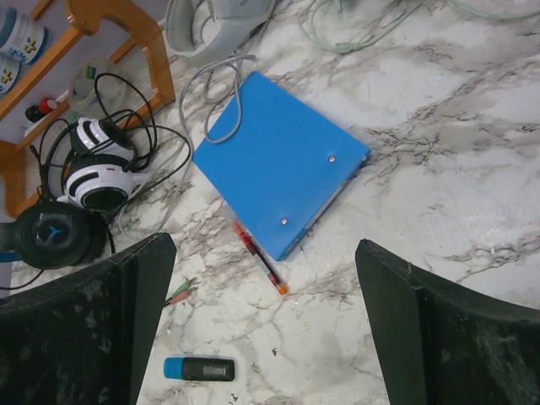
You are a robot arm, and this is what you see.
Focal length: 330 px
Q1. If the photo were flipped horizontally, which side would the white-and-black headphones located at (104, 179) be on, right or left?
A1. right

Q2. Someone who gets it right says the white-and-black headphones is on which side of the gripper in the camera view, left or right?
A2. left

